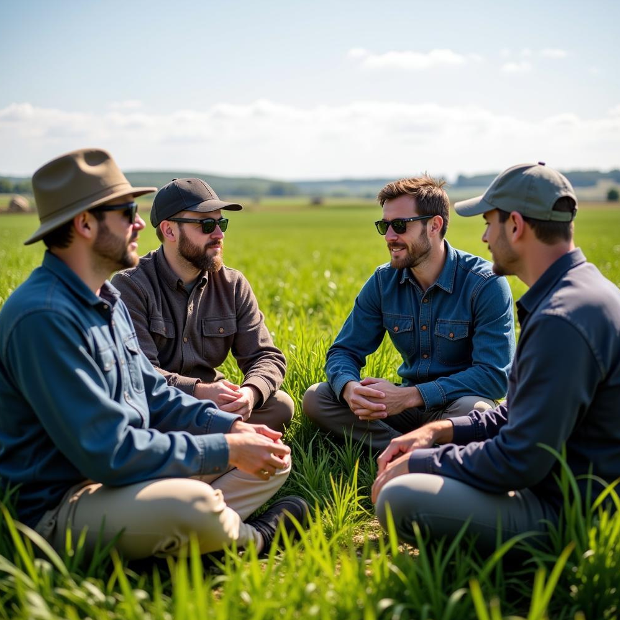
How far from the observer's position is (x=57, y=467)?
9.01ft

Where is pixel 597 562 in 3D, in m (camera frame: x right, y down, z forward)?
(1.03, 0.91, 2.34)

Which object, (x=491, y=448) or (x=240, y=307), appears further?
(x=240, y=307)

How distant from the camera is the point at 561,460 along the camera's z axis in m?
2.48

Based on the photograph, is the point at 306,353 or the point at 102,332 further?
the point at 306,353

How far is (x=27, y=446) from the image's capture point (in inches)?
107

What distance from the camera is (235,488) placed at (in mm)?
3422

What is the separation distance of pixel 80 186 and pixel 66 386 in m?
0.85

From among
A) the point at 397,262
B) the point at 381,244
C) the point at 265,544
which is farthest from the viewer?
the point at 381,244

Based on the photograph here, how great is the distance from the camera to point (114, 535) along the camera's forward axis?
269cm

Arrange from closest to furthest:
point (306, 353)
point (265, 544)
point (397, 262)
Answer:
point (265, 544) → point (397, 262) → point (306, 353)

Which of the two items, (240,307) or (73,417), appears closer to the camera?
(73,417)

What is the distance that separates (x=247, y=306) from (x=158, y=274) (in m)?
0.63

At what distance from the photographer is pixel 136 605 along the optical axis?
211 centimetres

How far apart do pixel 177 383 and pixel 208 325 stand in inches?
19.2

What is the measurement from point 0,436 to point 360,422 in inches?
90.5

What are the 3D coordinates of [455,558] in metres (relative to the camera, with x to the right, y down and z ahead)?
(0.60, 1.02, 2.68)

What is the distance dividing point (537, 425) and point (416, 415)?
192cm

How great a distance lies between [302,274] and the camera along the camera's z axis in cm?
1104

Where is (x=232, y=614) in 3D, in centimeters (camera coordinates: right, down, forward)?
(-26, 102, 219)

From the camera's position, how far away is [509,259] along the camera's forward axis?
2915 millimetres

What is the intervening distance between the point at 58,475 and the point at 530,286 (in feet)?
7.26

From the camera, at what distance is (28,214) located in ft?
138
